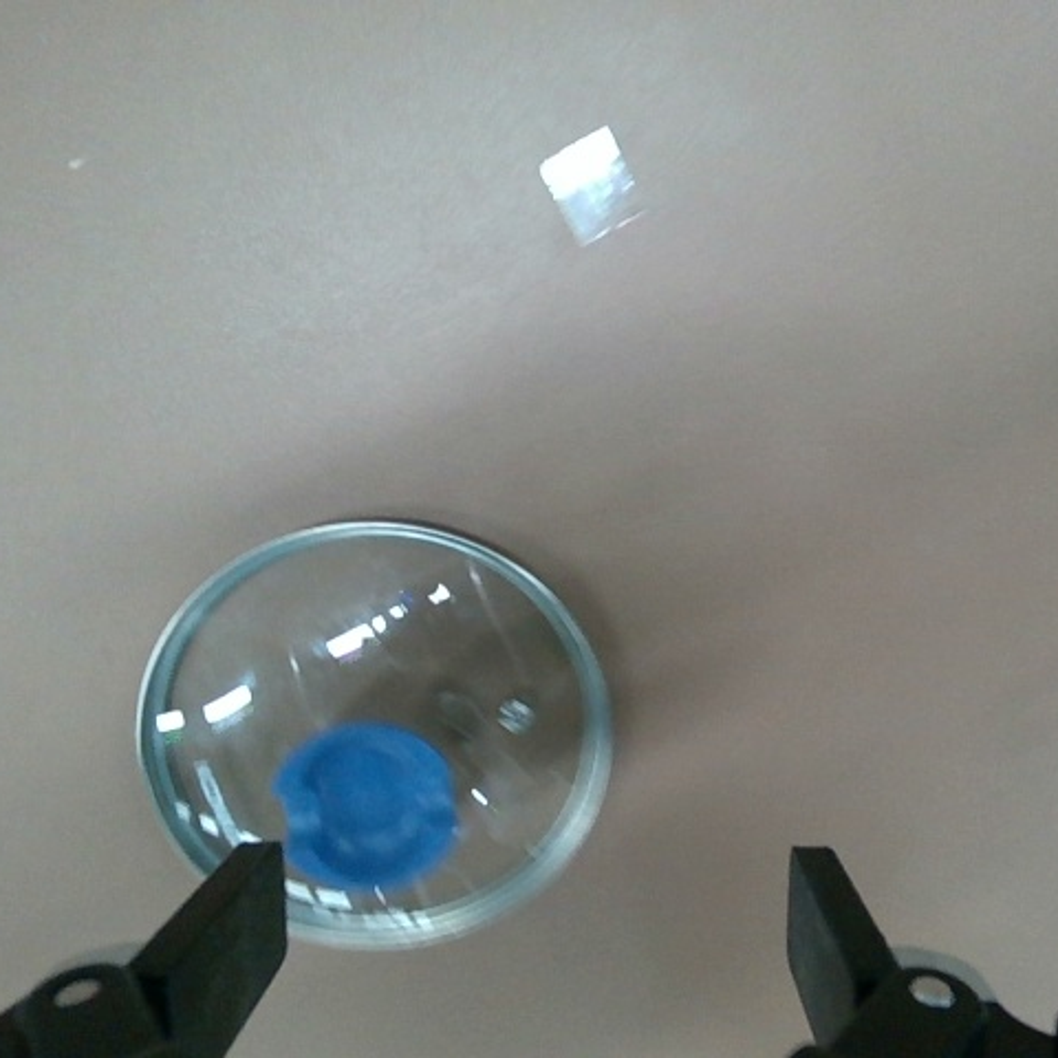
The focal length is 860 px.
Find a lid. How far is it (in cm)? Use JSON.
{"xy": [375, 699], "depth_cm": 31.9}
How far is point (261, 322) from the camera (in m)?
0.284
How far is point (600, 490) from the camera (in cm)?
31.3
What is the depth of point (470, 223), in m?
0.285
